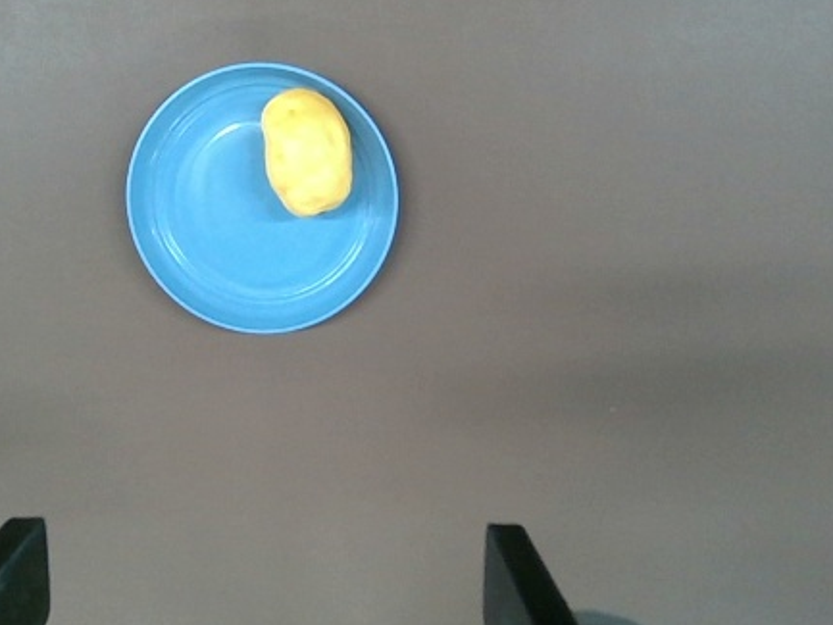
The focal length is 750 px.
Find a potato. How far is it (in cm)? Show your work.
Position in the image: (308, 152)
Edges: (300, 87), (315, 215)
Apparent span = √((315 - 300)² + (215 - 87)²) = 129 px
Physical span ≈ 9.0 cm
Depth = focal length × physical span / apparent span = 750 × 9.0 / 129 = 52.3 cm
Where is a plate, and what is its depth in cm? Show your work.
Position in the image: (239, 245)
Edges: (165, 101), (360, 295)
Apparent span = √((360 - 165)² + (295 - 101)²) = 275 px
Physical span ≈ 20.2 cm
Depth = focal length × physical span / apparent span = 750 × 20.2 / 275 = 55.1 cm
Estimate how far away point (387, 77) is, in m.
0.549
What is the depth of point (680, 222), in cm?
56.1
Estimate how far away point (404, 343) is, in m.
0.587
